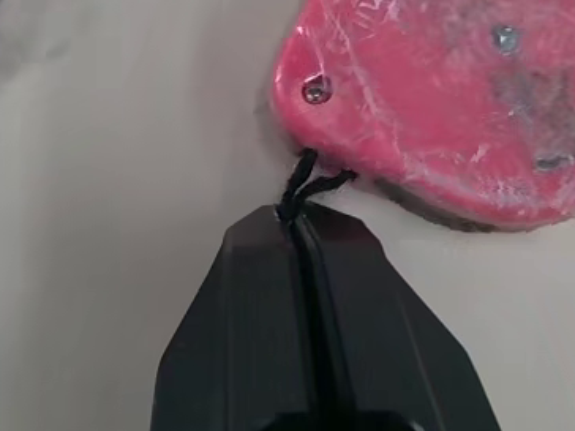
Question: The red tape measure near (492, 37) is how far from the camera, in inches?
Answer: 3.9 inches

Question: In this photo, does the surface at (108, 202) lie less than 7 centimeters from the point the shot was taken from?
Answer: no

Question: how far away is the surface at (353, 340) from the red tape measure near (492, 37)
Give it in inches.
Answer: 2.3 inches

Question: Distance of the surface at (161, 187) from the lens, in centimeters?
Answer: 10.5 centimeters

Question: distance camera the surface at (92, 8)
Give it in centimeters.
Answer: 11.0 centimeters

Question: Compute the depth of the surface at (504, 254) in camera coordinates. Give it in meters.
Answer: 0.112 meters

